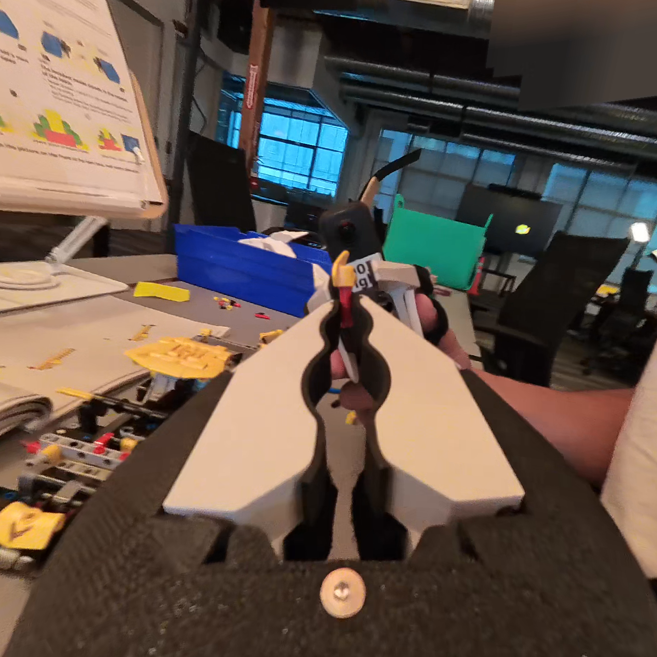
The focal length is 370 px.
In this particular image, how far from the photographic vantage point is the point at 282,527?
0.230 ft

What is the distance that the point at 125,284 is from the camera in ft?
2.030

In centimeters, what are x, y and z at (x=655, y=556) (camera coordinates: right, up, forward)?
(21.9, -15.3, 23.1)

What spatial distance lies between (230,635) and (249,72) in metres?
5.171

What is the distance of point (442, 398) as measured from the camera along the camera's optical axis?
0.279 feet

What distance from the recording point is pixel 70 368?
1.153ft

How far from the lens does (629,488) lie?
269mm

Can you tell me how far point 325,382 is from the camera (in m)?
0.108

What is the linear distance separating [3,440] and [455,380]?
0.308 m

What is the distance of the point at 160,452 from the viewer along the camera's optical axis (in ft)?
0.248

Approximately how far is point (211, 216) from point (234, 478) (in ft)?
5.224

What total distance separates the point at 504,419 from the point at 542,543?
2.7 centimetres

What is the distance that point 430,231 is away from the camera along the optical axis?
1.496 metres

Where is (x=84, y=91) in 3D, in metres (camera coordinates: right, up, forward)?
(-0.316, 0.309, 0.513)

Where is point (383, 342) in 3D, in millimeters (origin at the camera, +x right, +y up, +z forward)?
(16, -4, 105)

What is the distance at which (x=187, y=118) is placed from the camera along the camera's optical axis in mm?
857
